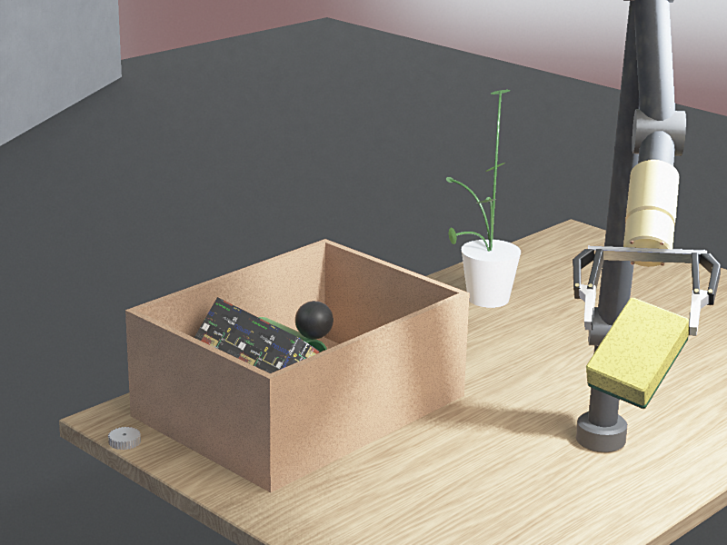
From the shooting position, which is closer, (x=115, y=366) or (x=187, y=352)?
(x=187, y=352)

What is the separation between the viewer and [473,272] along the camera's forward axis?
251.8 centimetres

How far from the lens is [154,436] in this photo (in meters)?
2.103

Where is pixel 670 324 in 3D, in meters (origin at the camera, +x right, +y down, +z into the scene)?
(0.333, 0.057, 1.601)

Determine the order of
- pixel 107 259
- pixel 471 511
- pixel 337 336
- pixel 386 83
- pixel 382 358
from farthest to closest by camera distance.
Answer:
1. pixel 386 83
2. pixel 107 259
3. pixel 337 336
4. pixel 382 358
5. pixel 471 511

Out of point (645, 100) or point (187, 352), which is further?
point (187, 352)

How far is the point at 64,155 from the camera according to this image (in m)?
6.038

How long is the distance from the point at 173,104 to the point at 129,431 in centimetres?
480.5

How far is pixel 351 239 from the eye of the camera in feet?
17.173

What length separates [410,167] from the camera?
5.981 meters

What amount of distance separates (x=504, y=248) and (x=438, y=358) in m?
0.444

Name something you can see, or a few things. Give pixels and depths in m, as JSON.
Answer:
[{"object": "ball", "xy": [313, 320], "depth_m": 2.140}]

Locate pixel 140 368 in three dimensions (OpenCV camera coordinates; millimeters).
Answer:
(-318, 137, 2105)

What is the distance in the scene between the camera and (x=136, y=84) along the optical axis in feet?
23.155

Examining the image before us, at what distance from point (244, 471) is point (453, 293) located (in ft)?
1.379

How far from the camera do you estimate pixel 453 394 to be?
221.4 centimetres

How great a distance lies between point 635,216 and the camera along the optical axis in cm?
169.9

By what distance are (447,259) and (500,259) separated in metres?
2.576
